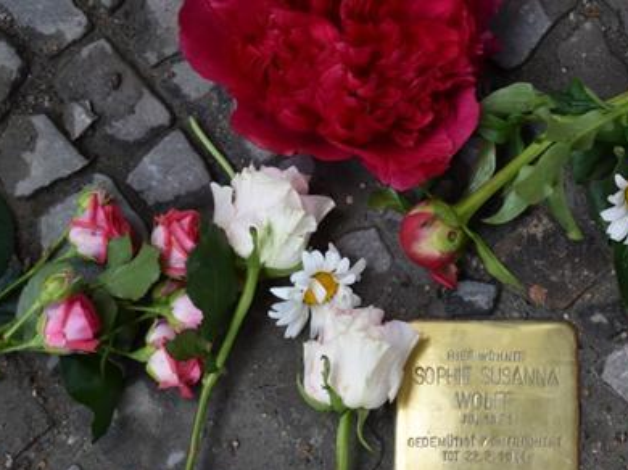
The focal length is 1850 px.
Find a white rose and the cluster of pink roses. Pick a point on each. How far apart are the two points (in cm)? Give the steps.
White rose: pixel (269, 214), depth: about 93.5 cm
Cluster of pink roses: pixel (168, 295), depth: about 94.3 cm
Gap in the image plane: about 6.7 cm
Depth gap = 94.3 - 93.5 = 0.8 cm
Total distance = sqrt(gap in the image plane^2 + depth gap^2) = sqrt(6.7^2 + 0.8^2) = 6.7 cm
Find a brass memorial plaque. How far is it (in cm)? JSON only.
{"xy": [490, 414], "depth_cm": 96.6}
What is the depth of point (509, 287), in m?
0.978
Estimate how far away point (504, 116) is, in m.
0.956
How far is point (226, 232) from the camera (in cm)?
94.5
